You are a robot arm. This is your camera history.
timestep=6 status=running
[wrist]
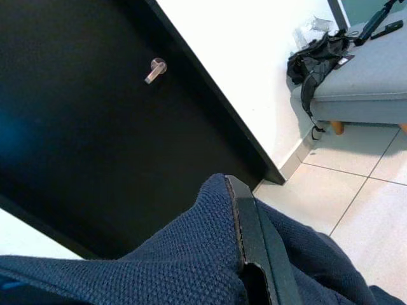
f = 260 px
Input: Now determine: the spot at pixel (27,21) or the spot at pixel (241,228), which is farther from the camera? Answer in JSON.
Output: {"estimate": "spot at pixel (27,21)"}
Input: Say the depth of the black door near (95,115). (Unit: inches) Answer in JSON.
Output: {"estimate_in": 37.9}
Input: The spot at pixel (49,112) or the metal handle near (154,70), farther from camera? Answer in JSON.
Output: {"estimate": "metal handle near (154,70)"}
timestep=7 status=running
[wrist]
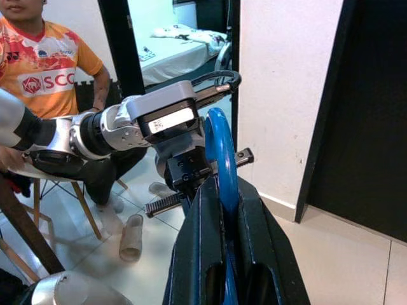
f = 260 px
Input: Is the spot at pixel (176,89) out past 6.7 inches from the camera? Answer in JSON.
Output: {"estimate": true}
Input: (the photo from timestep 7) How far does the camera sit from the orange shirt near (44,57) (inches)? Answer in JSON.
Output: {"estimate_in": 38.2}
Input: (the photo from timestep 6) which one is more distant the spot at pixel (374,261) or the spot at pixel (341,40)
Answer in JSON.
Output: {"estimate": "spot at pixel (341,40)"}
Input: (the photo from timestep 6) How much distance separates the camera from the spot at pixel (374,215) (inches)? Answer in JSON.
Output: {"estimate_in": 37.4}
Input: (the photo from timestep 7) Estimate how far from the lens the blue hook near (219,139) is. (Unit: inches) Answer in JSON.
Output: {"estimate_in": 3.5}
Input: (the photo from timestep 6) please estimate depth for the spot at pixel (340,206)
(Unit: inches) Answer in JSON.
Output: {"estimate_in": 41.4}
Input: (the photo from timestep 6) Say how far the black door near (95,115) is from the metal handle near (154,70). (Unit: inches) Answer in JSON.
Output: {"estimate_in": 11.5}
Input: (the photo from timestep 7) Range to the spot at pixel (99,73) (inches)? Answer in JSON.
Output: {"estimate_in": 47.7}
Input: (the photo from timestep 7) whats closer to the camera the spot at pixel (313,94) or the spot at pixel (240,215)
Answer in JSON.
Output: {"estimate": "spot at pixel (240,215)"}
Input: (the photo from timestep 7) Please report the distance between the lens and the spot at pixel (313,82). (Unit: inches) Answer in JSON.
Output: {"estimate_in": 35.3}
